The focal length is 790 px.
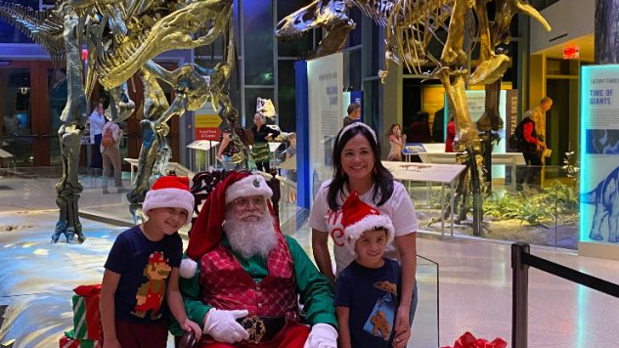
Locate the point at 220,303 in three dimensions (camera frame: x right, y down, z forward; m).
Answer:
(-0.35, 0.51, 3.11)

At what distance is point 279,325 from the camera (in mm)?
3106

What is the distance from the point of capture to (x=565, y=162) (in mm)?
15626

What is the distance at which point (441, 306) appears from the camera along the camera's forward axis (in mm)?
6024

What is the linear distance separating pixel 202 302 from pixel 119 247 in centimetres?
41

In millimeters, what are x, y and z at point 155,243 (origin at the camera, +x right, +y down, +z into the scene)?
(-599, 273, 3056)

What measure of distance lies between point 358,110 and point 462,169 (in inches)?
82.2

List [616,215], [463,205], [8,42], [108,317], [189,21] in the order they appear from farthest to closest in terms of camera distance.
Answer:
[8,42], [463,205], [616,215], [189,21], [108,317]

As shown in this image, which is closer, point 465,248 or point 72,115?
point 72,115

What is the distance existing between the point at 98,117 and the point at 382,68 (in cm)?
582

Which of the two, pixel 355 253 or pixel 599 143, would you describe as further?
pixel 599 143

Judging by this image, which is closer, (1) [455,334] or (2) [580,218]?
(1) [455,334]

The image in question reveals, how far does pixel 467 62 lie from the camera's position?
9197 mm

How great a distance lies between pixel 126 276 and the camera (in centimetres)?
300

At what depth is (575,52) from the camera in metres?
14.9

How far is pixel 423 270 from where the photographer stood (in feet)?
13.4

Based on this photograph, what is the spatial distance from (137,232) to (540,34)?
1444 centimetres

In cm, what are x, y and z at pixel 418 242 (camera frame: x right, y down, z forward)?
(121, 77, 886)

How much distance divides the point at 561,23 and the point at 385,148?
13.5 ft

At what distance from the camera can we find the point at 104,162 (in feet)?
42.7

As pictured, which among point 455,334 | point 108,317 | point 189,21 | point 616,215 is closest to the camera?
point 108,317

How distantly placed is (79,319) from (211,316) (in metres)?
0.64

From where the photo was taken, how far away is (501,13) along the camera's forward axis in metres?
9.08
